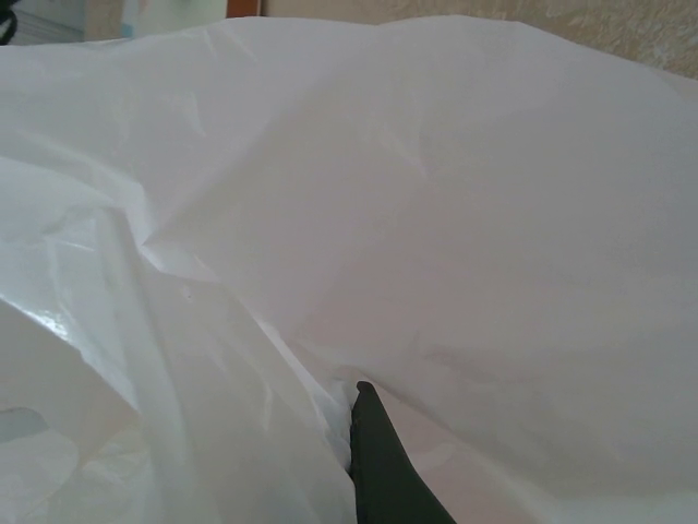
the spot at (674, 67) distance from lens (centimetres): 15.7
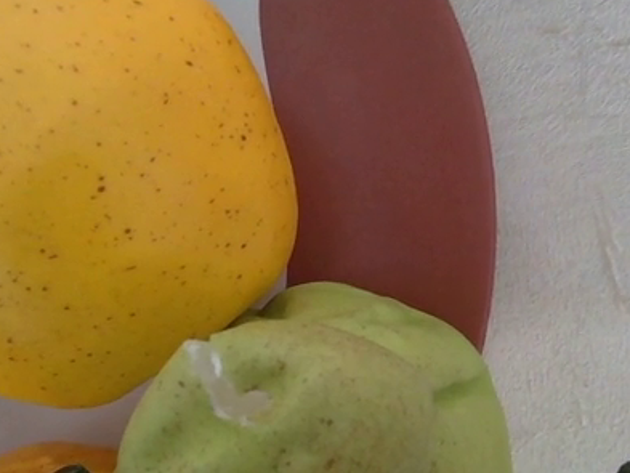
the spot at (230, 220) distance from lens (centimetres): 9.8
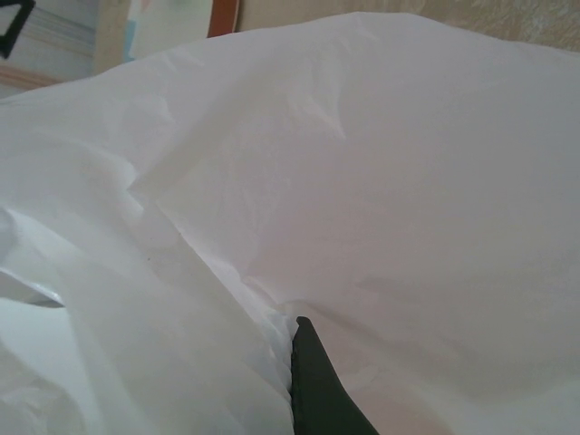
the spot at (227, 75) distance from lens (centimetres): 24.6
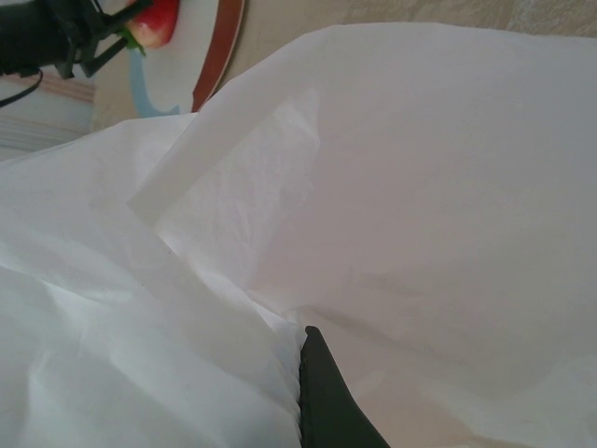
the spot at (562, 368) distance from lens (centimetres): 17.5
